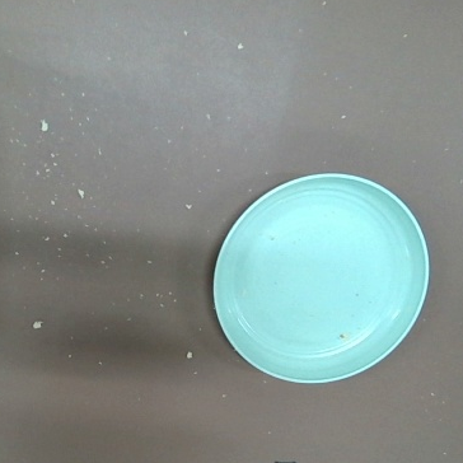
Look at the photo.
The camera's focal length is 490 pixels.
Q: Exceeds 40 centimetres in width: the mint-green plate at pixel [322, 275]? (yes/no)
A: no
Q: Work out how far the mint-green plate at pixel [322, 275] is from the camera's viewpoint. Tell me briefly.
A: 46.8 centimetres from the camera.
